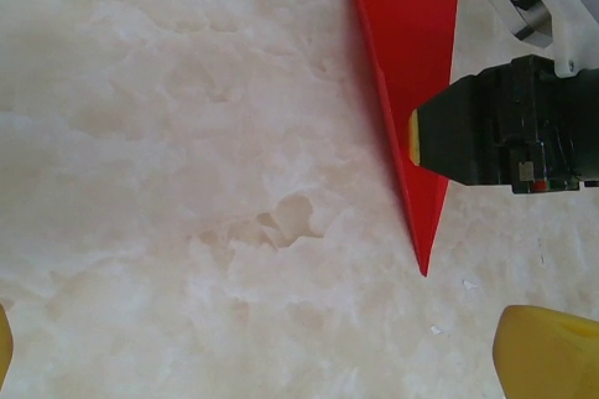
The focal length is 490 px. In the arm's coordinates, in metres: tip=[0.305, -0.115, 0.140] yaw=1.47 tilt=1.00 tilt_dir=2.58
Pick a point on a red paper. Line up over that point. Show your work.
Red paper: at (409, 16)
Going straight down, the gripper lands at: (67, 341)
Gap right in the picture ≈ 0.204 m
Gap up in the picture ≈ 0.227 m
Picture right, in the arm's axes = (cos(yaw), sin(yaw)) = (cos(1.47), sin(1.47)) = (0.101, 0.995)
Picture up, in the arm's axes = (-sin(yaw), cos(yaw)) = (-0.995, 0.101)
Move = gap right * picture right + gap up * picture up = 0.204 * (0.101, 0.995) + 0.227 * (-0.995, 0.101) = (-0.205, 0.226) m
Goal = tip + move = (0.305, -0.115) + (-0.205, 0.226) = (0.100, 0.111) m
Length of the move = sqrt((-0.205)^2 + 0.226^2) = 0.305 m
Lined up before the move (within 0.02 m)? 0.305 >= 0.02, so no
